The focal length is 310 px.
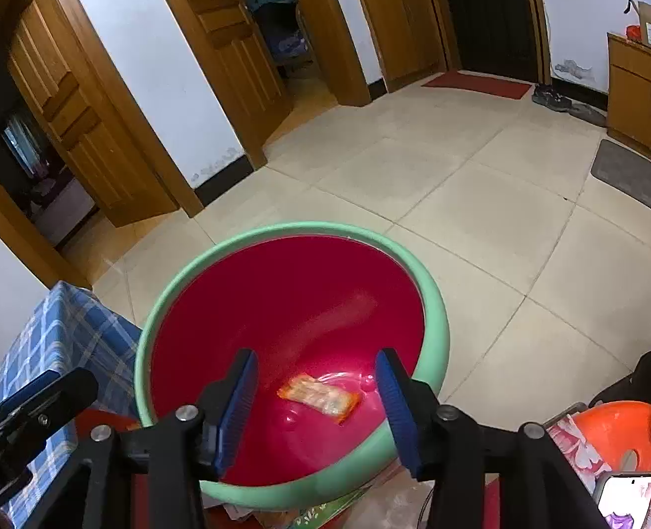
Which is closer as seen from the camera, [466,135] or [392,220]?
[392,220]

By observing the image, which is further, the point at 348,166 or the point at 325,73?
the point at 325,73

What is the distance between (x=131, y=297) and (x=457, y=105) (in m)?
2.082

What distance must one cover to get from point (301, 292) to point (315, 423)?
0.181 metres

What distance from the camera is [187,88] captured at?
1.202 m

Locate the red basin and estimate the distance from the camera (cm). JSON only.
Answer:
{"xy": [294, 497], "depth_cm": 11.8}

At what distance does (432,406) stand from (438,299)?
0.110 m

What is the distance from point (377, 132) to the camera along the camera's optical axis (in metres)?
1.537

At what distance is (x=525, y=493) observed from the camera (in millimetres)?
41

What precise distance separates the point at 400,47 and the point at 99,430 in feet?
8.151

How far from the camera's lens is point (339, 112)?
190.7 cm

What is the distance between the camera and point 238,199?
1484 mm

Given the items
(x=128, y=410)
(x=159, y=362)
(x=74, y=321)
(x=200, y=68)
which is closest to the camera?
(x=159, y=362)

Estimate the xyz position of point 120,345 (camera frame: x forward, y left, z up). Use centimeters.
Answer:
(43.1, 35.7, -13.9)

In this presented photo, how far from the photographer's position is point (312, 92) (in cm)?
246.9

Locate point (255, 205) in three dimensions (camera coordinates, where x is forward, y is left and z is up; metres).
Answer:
(1.383, 0.326, 0.276)

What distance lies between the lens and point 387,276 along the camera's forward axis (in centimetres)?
25.3

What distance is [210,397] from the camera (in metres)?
0.083
